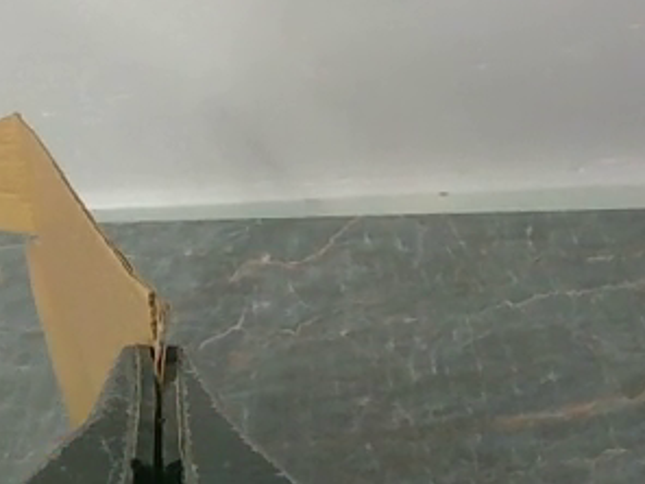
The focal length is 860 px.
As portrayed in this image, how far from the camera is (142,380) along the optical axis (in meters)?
0.123

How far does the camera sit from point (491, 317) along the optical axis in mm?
557

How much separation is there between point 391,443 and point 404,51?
255 mm

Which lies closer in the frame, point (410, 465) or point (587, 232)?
point (410, 465)

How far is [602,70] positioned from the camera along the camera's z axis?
558 millimetres

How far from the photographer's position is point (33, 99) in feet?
2.335

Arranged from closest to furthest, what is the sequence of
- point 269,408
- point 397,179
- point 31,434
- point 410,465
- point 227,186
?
point 410,465
point 269,408
point 31,434
point 397,179
point 227,186

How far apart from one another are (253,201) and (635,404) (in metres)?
0.336

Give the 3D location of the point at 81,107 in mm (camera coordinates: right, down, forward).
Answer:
(-203, -114, 703)

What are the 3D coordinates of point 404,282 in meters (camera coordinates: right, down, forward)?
(0.054, 0.028, 0.599)

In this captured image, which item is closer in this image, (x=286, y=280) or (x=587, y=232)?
(x=587, y=232)

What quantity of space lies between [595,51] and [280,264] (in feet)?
0.836

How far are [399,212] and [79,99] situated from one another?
280mm

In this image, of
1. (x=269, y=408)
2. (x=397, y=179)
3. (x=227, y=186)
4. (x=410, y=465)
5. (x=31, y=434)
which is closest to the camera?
(x=410, y=465)

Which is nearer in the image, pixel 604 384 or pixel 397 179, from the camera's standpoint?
pixel 604 384

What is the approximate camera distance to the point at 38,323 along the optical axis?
69.2 cm

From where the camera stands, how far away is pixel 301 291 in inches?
24.50

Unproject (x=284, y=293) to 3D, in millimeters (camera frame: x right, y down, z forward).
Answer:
(-29, 37, 628)

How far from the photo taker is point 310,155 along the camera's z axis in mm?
674

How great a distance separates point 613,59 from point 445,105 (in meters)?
0.107

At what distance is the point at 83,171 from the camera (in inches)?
30.08

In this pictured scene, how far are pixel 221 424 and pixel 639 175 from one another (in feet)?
1.768

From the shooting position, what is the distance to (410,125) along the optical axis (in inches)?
24.68
